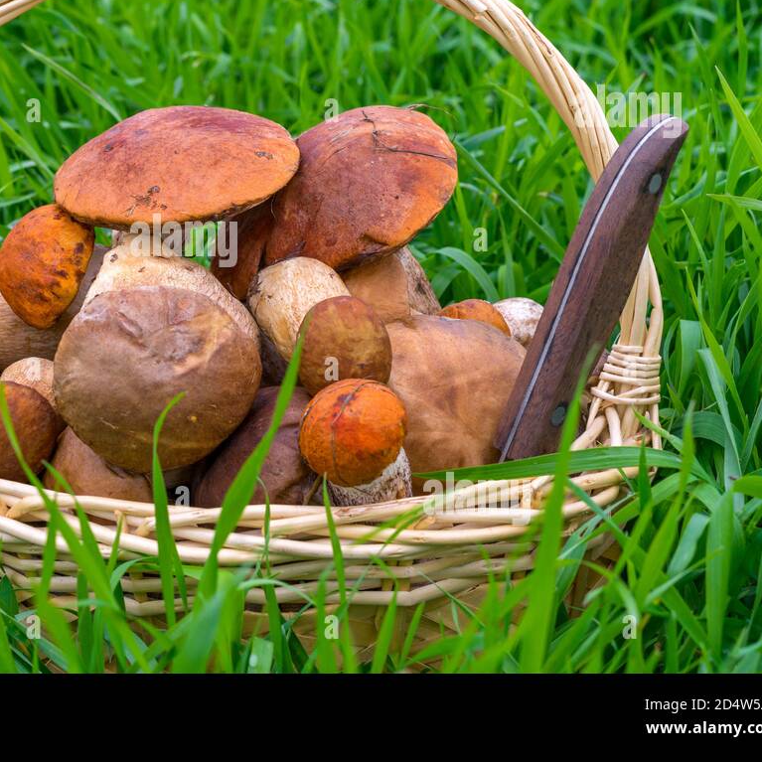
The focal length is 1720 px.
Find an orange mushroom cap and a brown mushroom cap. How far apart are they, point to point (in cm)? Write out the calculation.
Orange mushroom cap: at (43, 263), depth: about 67.8 cm
Brown mushroom cap: at (175, 168), depth: about 65.9 cm
Offset in the image plane: about 6.4 cm
Depth offset = 67.8 - 65.9 = 1.9 cm
Total distance = sqrt(offset in the image plane^2 + depth offset^2) = sqrt(6.4^2 + 1.9^2) = 6.7 cm
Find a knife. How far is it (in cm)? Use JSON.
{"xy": [589, 287], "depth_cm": 62.4}
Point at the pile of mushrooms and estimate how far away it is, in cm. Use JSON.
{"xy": [210, 323], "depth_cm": 62.1}
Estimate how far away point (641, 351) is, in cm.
64.5
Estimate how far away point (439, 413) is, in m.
0.647
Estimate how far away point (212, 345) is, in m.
0.616
